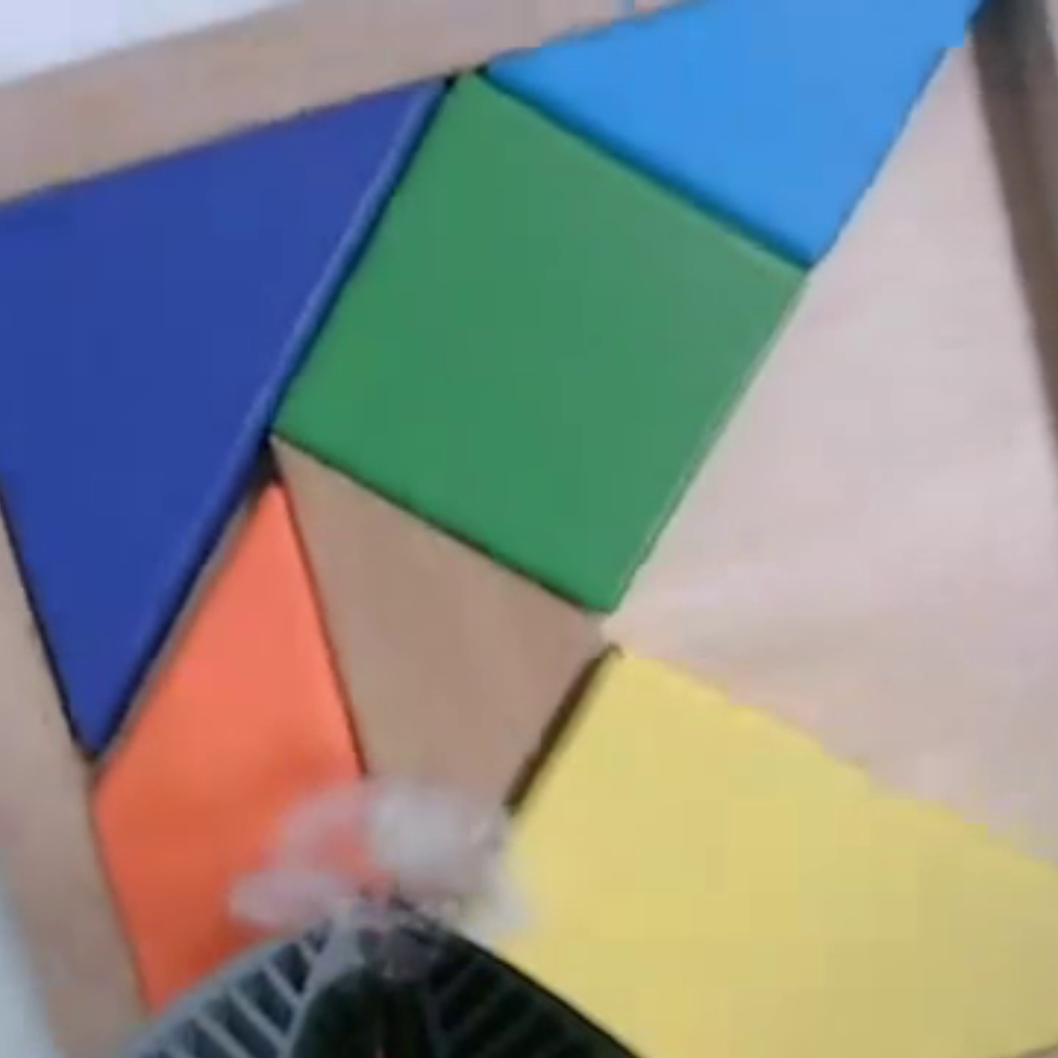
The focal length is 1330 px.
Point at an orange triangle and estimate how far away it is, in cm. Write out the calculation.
Location: (227, 750)
Edges: (141, 700), (306, 797)
Span in the image = √((306 − 141)² + (797 − 700)²) = 191 px
Physical span ≈ 1.7 cm
Distance from the camera = focal length × physical span / span in the image = 1330 × 1.7 / 191 = 11.8 cm
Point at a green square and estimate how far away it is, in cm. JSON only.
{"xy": [536, 336], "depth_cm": 11.3}
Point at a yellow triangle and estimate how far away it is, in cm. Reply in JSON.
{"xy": [800, 915], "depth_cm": 12.0}
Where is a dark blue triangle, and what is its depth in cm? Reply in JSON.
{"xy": [139, 354], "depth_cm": 11.4}
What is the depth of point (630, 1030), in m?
0.12
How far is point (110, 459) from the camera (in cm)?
11.5
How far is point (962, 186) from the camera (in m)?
0.12
